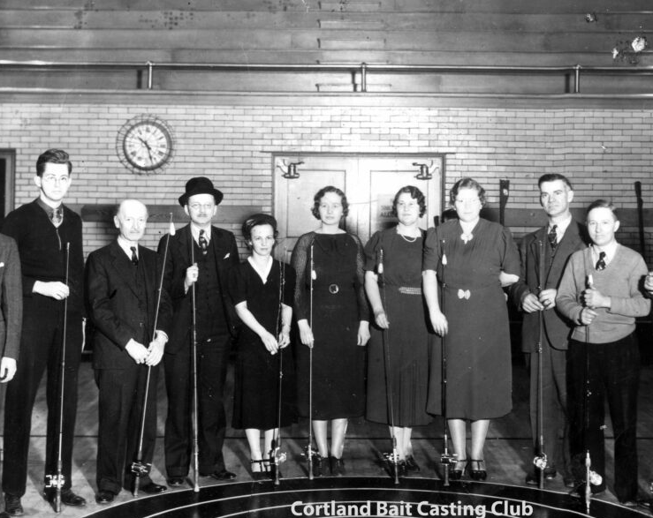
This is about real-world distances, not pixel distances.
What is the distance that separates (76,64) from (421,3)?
4.18 meters

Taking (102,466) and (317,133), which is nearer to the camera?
(102,466)

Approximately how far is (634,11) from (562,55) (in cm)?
101

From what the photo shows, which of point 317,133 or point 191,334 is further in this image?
point 317,133

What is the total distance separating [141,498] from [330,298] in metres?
1.61

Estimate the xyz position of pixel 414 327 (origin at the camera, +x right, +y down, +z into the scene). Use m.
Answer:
(0.55, 0.43, 4.92)

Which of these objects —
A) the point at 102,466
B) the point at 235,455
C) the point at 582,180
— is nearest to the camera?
the point at 102,466

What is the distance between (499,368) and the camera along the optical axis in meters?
4.71

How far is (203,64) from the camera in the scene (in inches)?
378

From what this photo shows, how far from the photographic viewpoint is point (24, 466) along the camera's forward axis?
4.29m

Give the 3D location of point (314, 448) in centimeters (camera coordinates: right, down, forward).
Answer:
(-8, 124, 521)

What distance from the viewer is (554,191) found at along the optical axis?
4606mm

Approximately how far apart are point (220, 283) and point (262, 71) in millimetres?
5319

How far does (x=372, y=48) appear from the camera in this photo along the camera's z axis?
31.9 feet

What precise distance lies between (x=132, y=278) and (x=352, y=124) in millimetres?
5487

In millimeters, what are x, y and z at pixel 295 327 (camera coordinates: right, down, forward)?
(-202, 454, 5267)

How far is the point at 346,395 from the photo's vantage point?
5004mm

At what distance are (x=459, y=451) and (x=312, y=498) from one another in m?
0.98

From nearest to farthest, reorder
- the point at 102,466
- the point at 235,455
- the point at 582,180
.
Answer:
the point at 102,466 < the point at 235,455 < the point at 582,180

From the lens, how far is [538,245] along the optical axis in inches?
190

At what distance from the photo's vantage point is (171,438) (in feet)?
15.8

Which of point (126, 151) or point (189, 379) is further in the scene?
point (126, 151)

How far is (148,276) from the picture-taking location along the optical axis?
4.64 metres
